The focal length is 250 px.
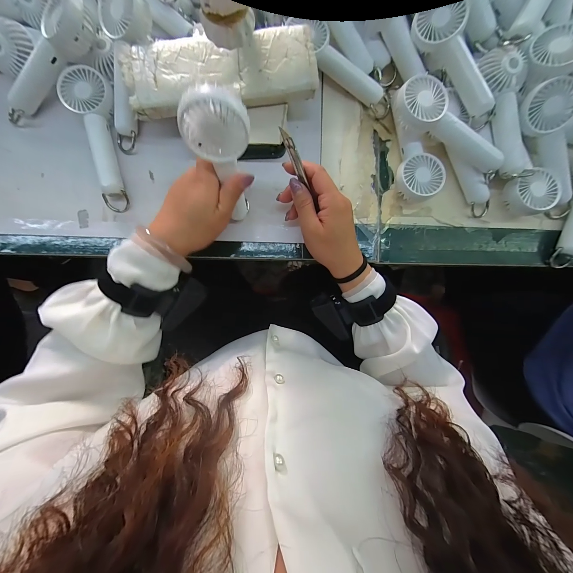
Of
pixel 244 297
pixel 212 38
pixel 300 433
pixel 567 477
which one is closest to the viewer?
pixel 300 433

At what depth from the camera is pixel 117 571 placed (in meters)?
0.094

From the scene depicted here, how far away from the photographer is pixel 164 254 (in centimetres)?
25.2

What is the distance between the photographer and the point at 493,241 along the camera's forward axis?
13.26 inches

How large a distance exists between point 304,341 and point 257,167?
24.1 centimetres

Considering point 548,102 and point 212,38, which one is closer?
point 212,38

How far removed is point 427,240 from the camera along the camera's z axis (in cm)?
33.5

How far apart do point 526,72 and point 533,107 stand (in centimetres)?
4.0

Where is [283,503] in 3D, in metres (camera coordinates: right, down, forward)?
(-0.002, 0.130, 0.148)

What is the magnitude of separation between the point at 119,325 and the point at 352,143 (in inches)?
13.98

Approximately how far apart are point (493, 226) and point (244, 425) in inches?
15.46

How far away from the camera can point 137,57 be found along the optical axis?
0.897ft

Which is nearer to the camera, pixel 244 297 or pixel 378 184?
pixel 378 184

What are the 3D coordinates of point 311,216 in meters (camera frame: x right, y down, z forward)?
(0.027, -0.076, 0.270)

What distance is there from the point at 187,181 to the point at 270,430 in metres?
0.240

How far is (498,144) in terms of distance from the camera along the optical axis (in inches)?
12.09

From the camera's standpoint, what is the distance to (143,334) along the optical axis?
27.2cm

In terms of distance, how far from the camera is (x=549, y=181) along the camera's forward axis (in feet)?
1.015

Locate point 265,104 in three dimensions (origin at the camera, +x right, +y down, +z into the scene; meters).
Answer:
(-0.025, -0.216, 0.292)

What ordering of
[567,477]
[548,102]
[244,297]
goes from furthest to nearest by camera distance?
[567,477] > [244,297] > [548,102]

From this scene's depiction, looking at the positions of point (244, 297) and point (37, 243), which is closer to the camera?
point (37, 243)

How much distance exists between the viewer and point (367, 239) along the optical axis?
334mm

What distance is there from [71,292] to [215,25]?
0.285m
